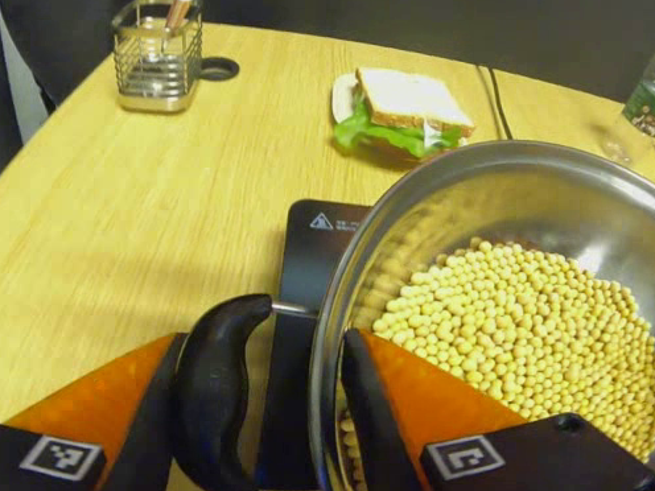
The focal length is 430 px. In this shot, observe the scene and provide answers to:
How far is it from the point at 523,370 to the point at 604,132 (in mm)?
529

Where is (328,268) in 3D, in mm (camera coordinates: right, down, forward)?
(1, 16, 253)

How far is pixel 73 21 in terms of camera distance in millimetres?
528

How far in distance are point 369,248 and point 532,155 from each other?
0.435ft

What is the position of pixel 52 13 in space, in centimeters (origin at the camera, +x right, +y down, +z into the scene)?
(-45.9, -42.5, 49.4)

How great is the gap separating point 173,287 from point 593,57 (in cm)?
77.0

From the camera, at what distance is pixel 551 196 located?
237mm

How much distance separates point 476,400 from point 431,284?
0.406ft

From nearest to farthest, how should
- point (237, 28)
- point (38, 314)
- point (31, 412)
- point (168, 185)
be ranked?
point (31, 412) < point (38, 314) < point (168, 185) < point (237, 28)

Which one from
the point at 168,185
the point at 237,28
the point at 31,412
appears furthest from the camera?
the point at 237,28

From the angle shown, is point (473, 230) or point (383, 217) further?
point (473, 230)

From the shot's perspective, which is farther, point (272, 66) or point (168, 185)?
point (272, 66)

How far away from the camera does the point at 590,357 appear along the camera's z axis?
8.31 inches

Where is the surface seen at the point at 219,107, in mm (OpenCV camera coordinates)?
(-111, -162, 408)

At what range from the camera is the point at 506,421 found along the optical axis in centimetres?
9.4

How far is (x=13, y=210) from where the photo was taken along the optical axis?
271 millimetres

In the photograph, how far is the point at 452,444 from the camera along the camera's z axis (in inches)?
3.25

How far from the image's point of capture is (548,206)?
0.243m

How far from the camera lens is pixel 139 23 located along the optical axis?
319 mm

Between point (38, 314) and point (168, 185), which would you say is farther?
point (168, 185)

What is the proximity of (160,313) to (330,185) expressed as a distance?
0.622ft

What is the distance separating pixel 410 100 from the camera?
1.294ft

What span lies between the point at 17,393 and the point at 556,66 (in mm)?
854
